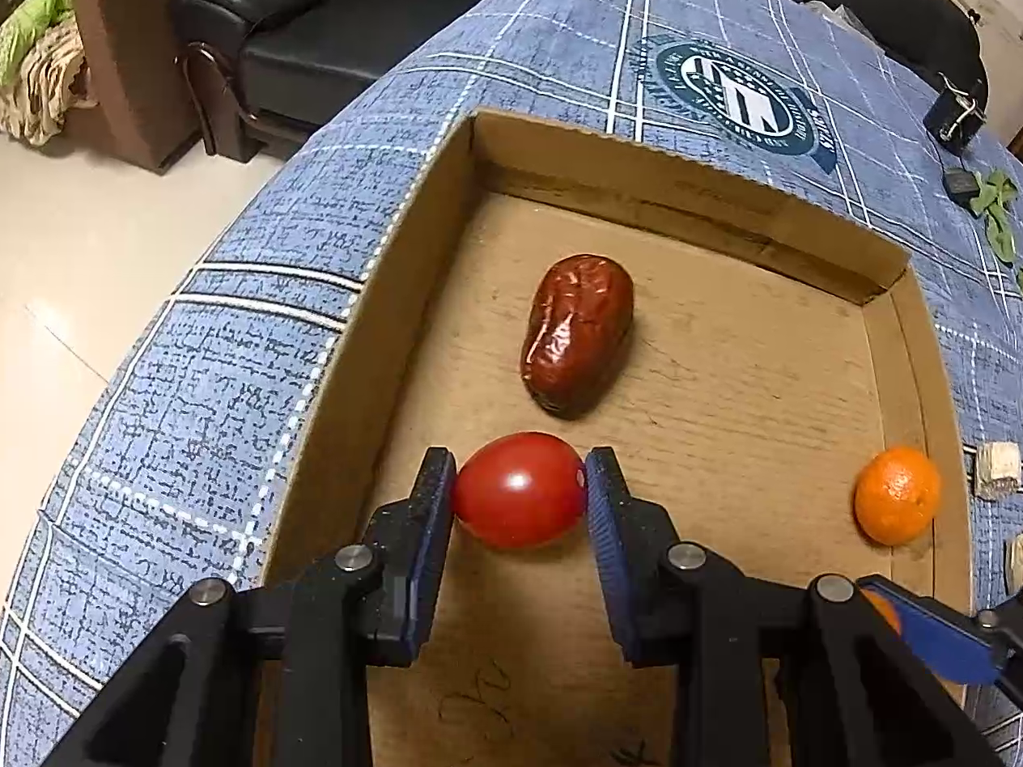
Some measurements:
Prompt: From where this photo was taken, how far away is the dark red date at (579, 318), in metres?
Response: Roughly 0.140 metres from the viewpoint.

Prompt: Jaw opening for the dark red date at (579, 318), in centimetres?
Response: Best guess: 2.9 centimetres.

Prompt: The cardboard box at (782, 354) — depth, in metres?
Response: Approximately 0.178 metres.

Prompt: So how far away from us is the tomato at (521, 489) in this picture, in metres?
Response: 0.109 metres from the camera.

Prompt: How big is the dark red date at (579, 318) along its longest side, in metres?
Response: About 0.049 metres.

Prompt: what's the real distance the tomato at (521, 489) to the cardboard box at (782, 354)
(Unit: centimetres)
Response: About 12.6 centimetres apart.

